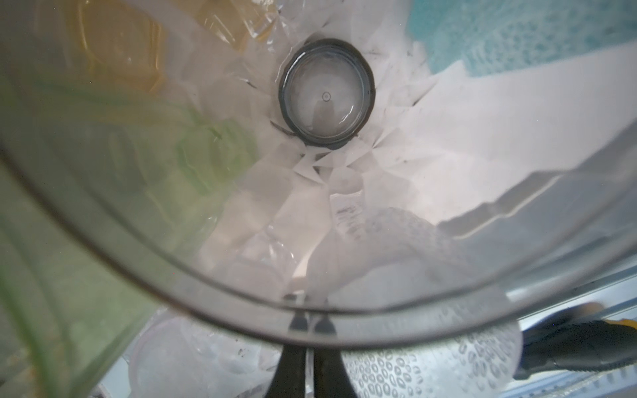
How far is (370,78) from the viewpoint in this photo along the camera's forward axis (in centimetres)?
15.5

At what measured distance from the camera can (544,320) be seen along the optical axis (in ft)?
0.64

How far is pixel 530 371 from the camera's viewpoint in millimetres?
183

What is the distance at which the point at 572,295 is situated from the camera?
0.19m

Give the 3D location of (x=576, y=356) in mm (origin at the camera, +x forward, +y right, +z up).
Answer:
(175, 208, -118)

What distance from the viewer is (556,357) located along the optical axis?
0.18 metres

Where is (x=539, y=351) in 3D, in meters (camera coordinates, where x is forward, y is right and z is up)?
(0.185, 0.190, -0.121)

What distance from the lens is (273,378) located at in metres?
0.06

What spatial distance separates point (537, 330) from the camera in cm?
19.6

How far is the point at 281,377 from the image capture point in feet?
0.20

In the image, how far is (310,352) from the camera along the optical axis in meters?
0.07
